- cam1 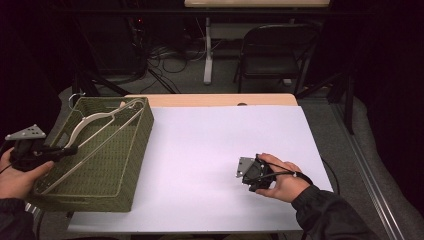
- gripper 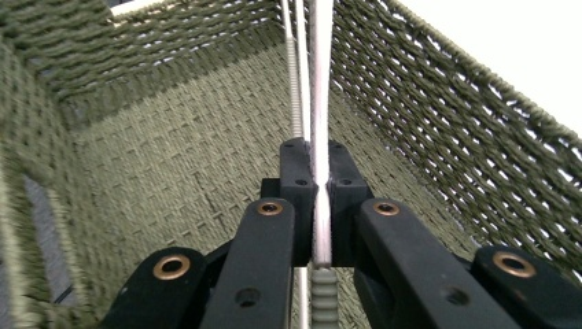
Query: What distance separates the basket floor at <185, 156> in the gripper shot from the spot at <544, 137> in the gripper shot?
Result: About 0.261 m
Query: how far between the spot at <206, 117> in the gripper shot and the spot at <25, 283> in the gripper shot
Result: About 0.195 m
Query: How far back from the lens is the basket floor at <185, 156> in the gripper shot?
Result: About 0.271 m
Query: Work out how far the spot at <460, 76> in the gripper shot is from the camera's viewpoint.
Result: About 0.193 m
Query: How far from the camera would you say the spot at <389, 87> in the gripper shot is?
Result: About 0.252 m
